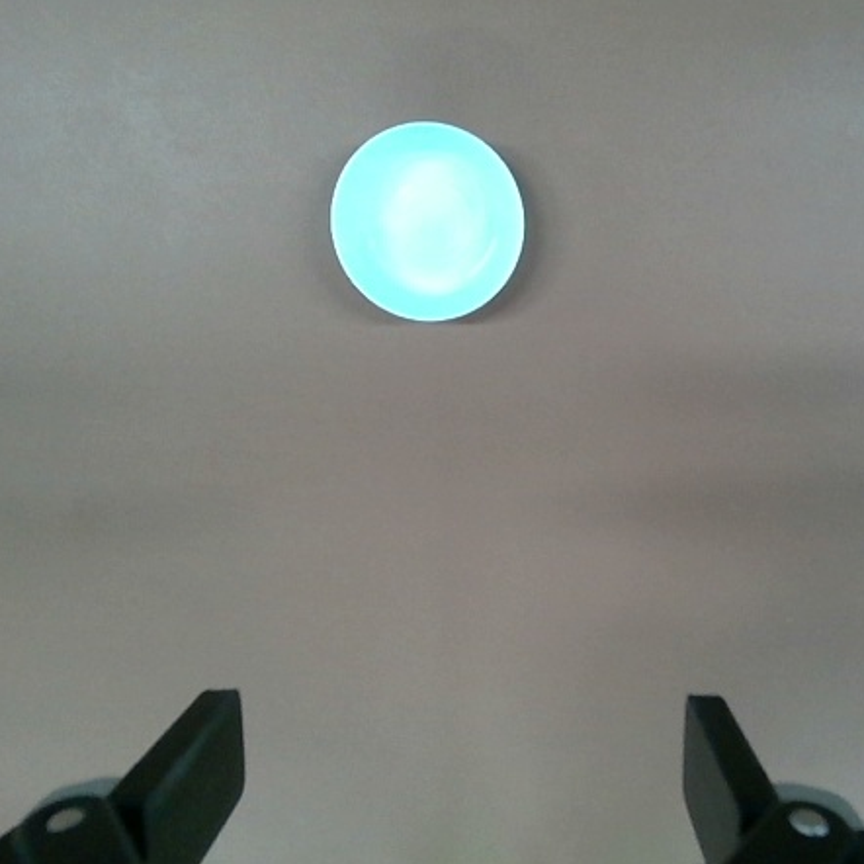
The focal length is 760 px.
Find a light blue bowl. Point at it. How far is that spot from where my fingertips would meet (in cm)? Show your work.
Where the fingertips would meet: at (471, 712), depth ≈ 16.4 cm
Light blue bowl: at (427, 214), depth ≈ 50.6 cm
Forward = object depth - fingertip depth = 50.6 - 16.4 = 34.2 cm
Right of the fingertips ≈ -5.2 cm
Down from the fingertips ≈ -20.9 cm
Straight-line distance = sqrt(forward^2 + right^2 + down^2) = sqrt(34.2^2 + (-5.2)^2 + (-20.9)^2) = 40.4 cm
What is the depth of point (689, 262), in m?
0.53
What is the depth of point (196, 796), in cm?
12.8
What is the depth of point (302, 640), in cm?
59.4
